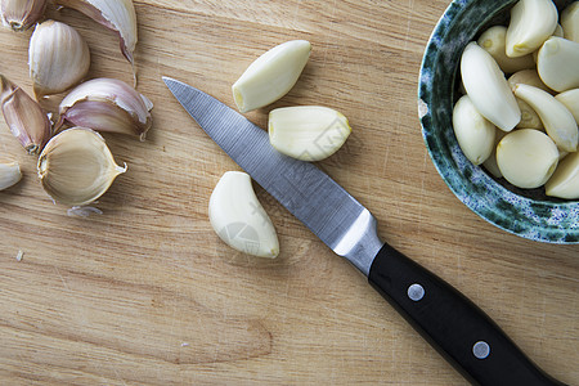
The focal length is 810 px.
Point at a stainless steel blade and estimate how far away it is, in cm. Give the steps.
Pixel: (287, 178)
Edge pixels: (164, 77), (377, 252)
Apparent size = sqrt((377 - 164)**2 + (252 - 77)**2) = 276 px
Physical size ~ 10.0 cm
Distance from the camera = focal length * physical size / apparent size = 810 * 10.0 / 276 = 29.3 cm
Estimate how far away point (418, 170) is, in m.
0.297
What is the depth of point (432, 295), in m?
0.281
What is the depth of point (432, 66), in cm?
26.6
